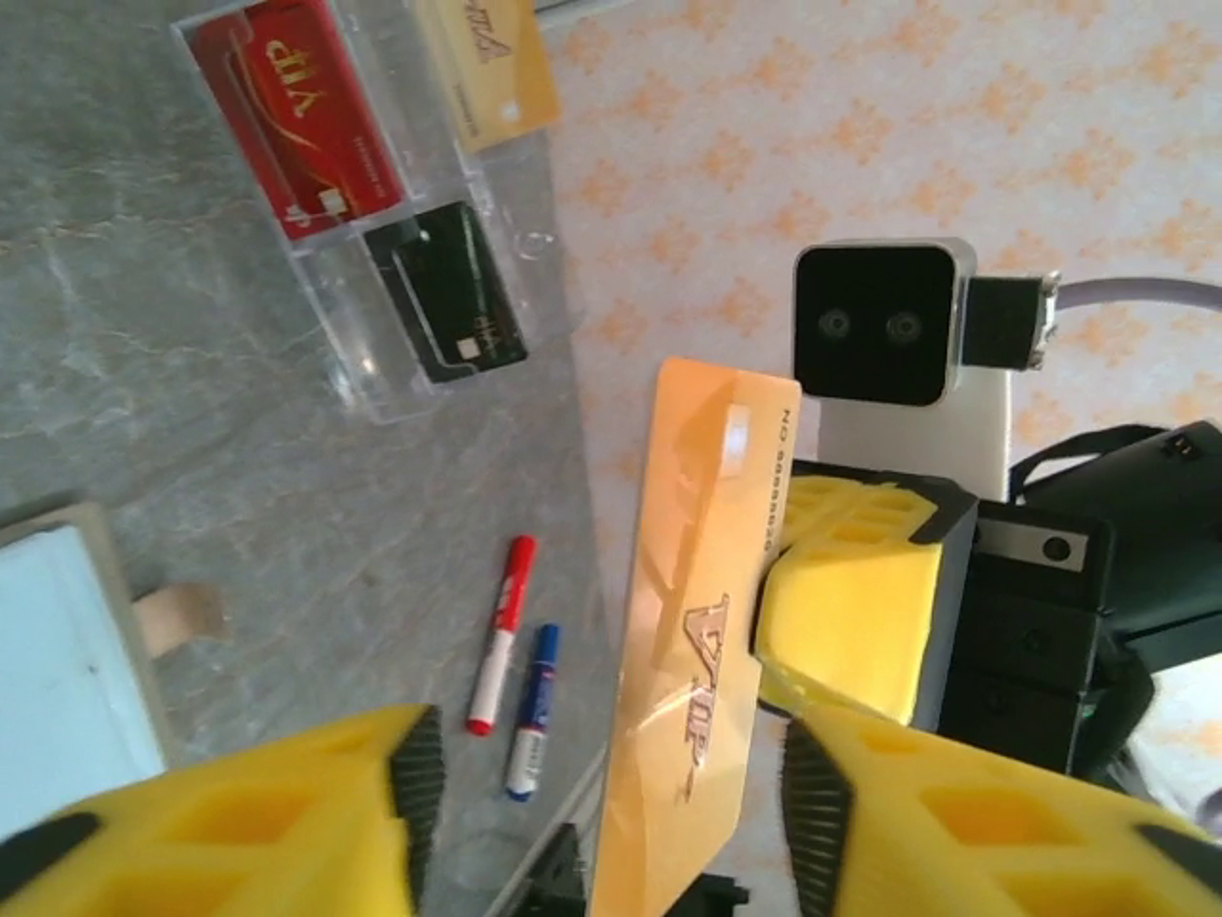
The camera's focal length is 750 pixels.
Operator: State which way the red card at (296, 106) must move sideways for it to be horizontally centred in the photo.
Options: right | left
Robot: right
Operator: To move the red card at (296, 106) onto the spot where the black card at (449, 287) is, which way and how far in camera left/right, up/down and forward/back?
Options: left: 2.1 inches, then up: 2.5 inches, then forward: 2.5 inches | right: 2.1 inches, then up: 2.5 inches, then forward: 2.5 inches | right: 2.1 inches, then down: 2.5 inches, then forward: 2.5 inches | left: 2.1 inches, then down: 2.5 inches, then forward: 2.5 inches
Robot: right: 2.1 inches, then down: 2.5 inches, then forward: 2.5 inches
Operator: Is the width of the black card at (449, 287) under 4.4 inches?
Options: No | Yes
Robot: Yes
